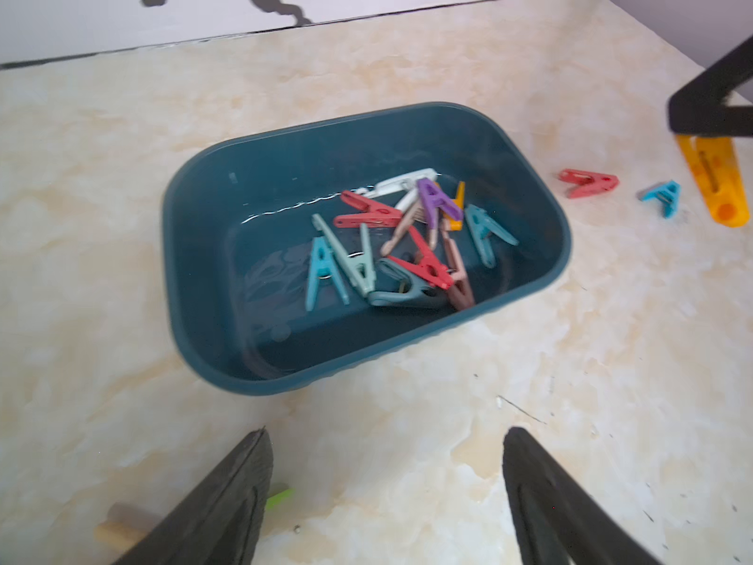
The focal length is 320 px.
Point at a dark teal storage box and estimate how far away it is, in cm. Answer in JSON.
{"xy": [245, 195], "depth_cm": 24.4}
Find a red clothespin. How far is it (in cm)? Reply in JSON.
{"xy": [380, 216], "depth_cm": 26.2}
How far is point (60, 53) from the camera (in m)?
0.359
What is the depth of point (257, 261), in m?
0.245
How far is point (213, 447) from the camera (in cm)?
18.9
